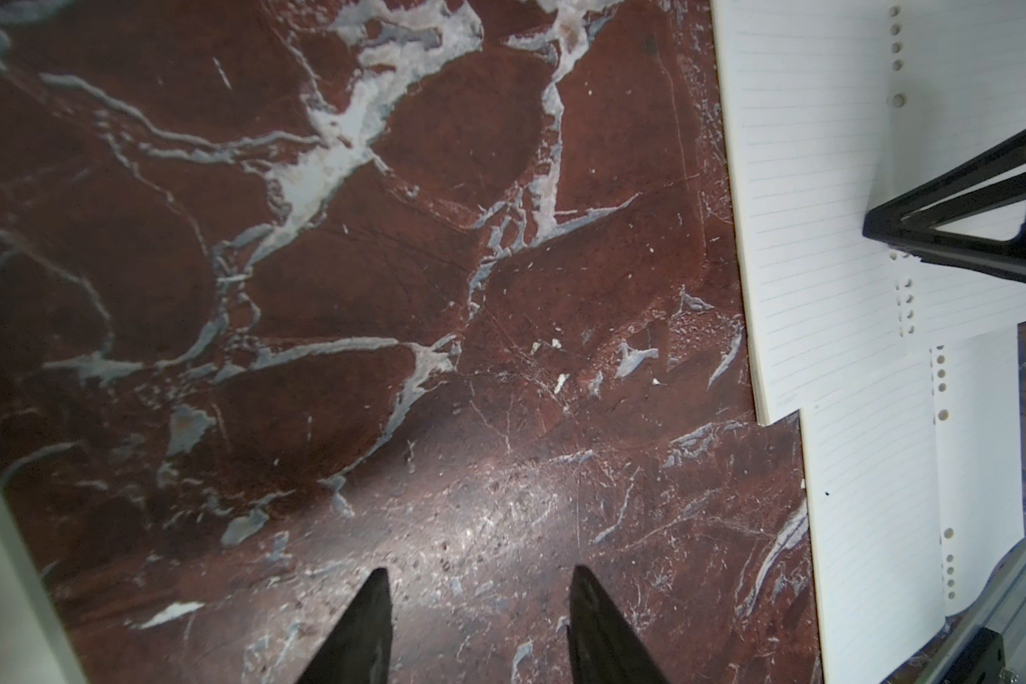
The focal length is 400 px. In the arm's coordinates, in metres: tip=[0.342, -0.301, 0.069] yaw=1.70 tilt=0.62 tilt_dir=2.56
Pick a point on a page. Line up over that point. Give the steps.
Page: at (868, 428)
Where the gripper would land: (418, 507)
Gap right in the picture ≈ 0.288 m
Gap up in the picture ≈ 0.004 m
Picture right, in the arm's axes = (cos(yaw), sin(yaw)) = (cos(1.70), sin(1.70)) = (-0.129, 0.992)
Picture up, in the arm's axes = (-sin(yaw), cos(yaw)) = (-0.992, -0.129)
Move = gap right * picture right + gap up * picture up = 0.288 * (-0.129, 0.992) + 0.004 * (-0.992, -0.129) = (-0.041, 0.285) m
New position = tip + move = (0.342, -0.301) + (-0.041, 0.285) = (0.301, -0.016) m
Length of the move = sqrt((-0.041)^2 + 0.285^2) = 0.288 m
Already lined up (within 0.02 m)? 0.288 >= 0.02, so no
